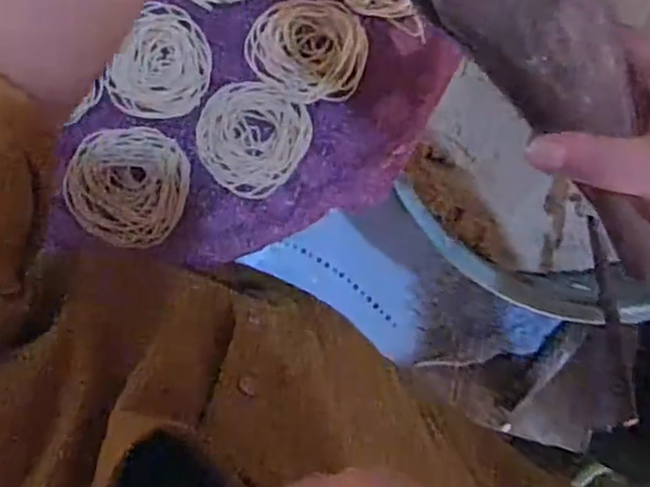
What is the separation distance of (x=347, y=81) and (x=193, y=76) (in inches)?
4.03

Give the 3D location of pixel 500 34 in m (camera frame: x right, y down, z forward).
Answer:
(0.068, -0.082, 0.260)

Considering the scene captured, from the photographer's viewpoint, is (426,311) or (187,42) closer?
(187,42)

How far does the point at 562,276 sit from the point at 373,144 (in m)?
0.267

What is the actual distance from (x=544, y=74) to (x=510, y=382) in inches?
19.26

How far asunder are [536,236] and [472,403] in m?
0.196

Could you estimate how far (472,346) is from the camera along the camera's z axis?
27.30 inches

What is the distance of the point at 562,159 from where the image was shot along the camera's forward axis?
282 millimetres

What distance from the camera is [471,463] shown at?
39.1cm

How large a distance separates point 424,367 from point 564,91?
0.460 metres

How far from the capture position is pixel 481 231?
23.79 inches

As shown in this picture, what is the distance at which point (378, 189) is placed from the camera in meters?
0.444

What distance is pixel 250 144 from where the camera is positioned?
42.6 centimetres

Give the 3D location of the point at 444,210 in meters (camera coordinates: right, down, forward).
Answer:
(0.102, -0.029, 0.581)

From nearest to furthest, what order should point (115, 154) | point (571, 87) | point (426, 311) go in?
point (571, 87) < point (115, 154) < point (426, 311)

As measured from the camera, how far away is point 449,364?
69.4 cm

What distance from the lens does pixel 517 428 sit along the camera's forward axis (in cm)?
70.3

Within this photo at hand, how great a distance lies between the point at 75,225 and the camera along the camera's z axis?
1.308 feet

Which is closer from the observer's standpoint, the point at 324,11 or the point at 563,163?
the point at 563,163

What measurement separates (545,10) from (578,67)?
2.8 cm

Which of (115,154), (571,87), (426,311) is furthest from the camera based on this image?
(426,311)

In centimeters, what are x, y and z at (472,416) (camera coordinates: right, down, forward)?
(14.7, 17.4, 70.1)
